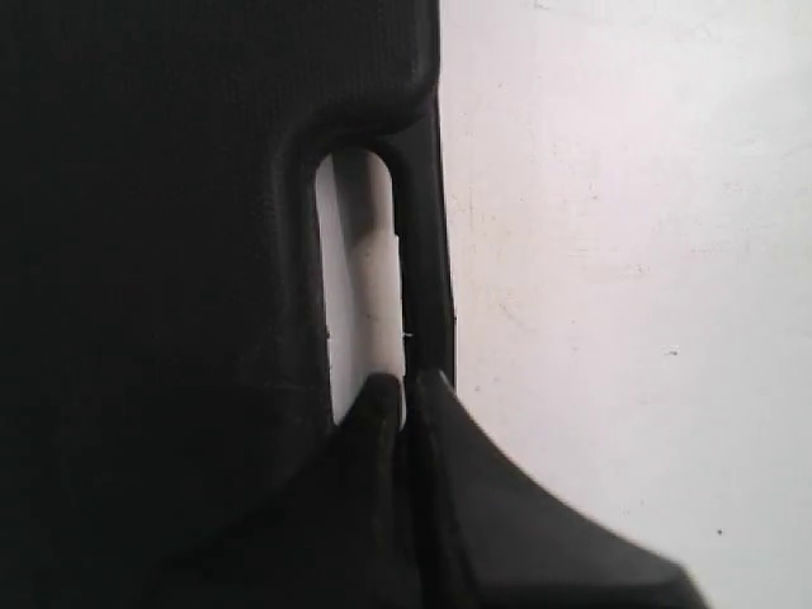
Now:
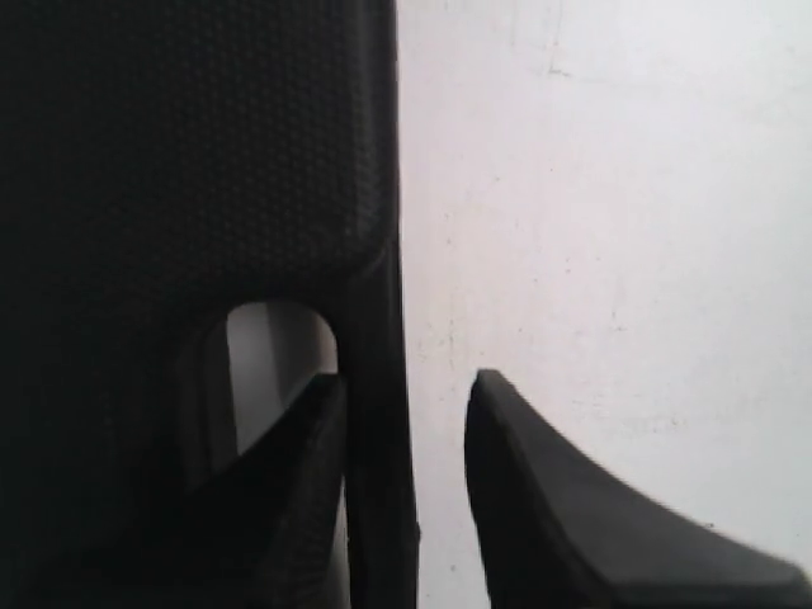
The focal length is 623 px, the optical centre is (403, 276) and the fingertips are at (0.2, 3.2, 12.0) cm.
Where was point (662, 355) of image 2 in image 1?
[629, 218]
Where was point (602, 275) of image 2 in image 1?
[580, 156]
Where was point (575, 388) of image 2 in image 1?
[564, 245]
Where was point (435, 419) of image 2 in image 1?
[463, 270]
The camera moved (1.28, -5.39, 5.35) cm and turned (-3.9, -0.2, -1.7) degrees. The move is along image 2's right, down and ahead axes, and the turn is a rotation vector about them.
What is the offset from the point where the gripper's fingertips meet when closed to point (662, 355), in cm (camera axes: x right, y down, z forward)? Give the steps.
Same point in image 1: (629, 218)
Lens distortion: small
Corrected for the turn = (629, 218) rotated by (3.9, 0.2, 1.7) degrees = (636, 182)
Shift in y = 182 - 355 = -173 px
Pixels from centre = 182 - 276 = -94 px
Depth = (focal length * move down - pixels from centre * move ahead) / shift = (623 * (-5.39) - (-94) * 5.35) / (-173) = (-3357.97 - (-502.9)) / (-173) = -2855.07 / (-173) = 16.5 cm
Right of the camera = (x - centre x) * depth / focal length = (662 - 403) * 16.5 / 623 = 6.9 cm
Down from the camera = (y - centre y) * depth / focal length = (355 - 276) * 16.5 / 623 = 2.1 cm
From the fingertips = (right, down, depth) - fingertips = (6.9, 2.1, 16.5) - (0.2, 3.2, 12.0) = (6.7, -1.1, 4.5) cm
Is that point where the fingertips would close? no
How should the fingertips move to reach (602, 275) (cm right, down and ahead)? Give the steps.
Same point in image 1: (580, 156)
Lens distortion: small
Corrected for the turn = (580, 156) rotated by (3.9, 0.2, 1.7) degrees = (589, 117)
Shift in y = 117 - 275 = -158 px
Pixels from centre = 117 - 276 = -159 px
Depth = (focal length * move down - pixels from centre * move ahead) / shift = (623 * (-5.39) - (-159) * 5.35) / (-158) = (-3357.97 - (-850.65)) / (-158) = -2507.32 / (-158) = 15.9 cm
Right of the camera = (x - centre x) * depth / focal length = (602 - 403) * 15.9 / 623 = 5.1 cm
Down from the camera = (y - centre y) * depth / focal length = (275 - 276) * 15.9 / 623 = 0.0 cm
From the fingertips = (right, down, depth) - fingertips = (5.1, 0.0, 15.9) - (0.2, 3.2, 12.0) = (4.9, -3.2, 3.9) cm
Is that point where the fingertips would close? no
